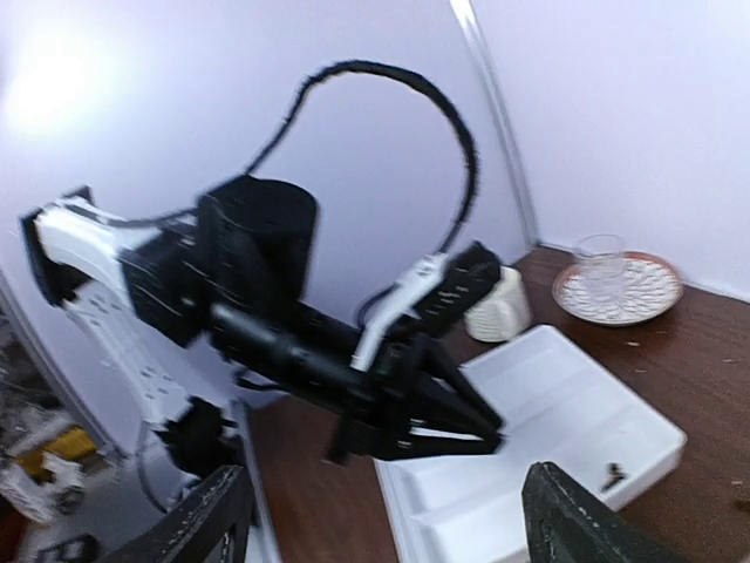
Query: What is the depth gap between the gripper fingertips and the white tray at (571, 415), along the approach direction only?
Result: ~0.250 m
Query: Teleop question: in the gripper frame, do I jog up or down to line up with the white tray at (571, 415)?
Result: down
